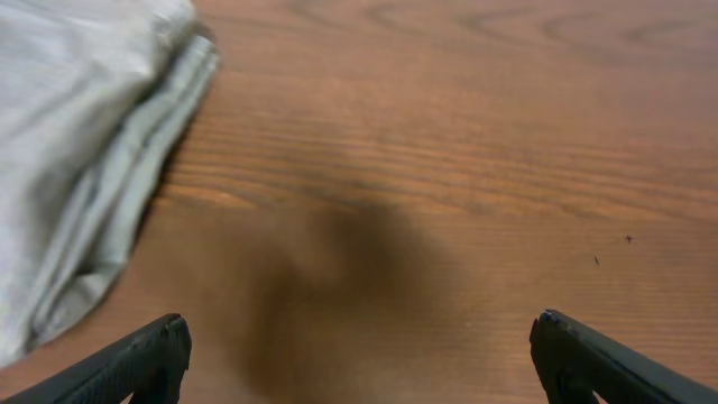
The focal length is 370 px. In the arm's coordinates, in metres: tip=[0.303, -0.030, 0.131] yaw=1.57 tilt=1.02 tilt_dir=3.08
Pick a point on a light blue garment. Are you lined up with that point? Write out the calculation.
Light blue garment: pixel (98, 99)
Spot straight below the gripper: (333, 384)
Error right in the picture ≈ -0.160 m
Error up in the picture ≈ 0.152 m
Picture right, in the arm's axes = (cos(yaw), sin(yaw)) = (cos(1.57), sin(1.57)) = (0.001, 1.000)
Picture up, in the arm's axes = (-sin(yaw), cos(yaw)) = (-1.000, 0.001)
Move = error right × picture right + error up × picture up = -0.160 × (0.001, 1.000) + 0.152 × (-1.000, 0.001) = (-0.152, -0.160) m
Goal = tip + move = (0.303, -0.030) + (-0.152, -0.160) = (0.151, -0.190) m
Length of the move = √((-0.152)² + (-0.160)²) = 0.221 m
Lined up (within 0.02 m)? 0.221 ≥ 0.02, so no
